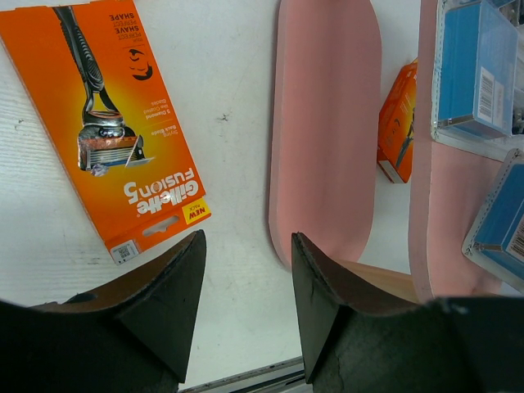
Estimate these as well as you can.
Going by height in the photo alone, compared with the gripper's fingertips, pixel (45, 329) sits lower.
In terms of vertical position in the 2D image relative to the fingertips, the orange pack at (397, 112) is further up.
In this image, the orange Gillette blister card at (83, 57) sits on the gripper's left.
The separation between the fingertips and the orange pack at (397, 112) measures 17 inches.
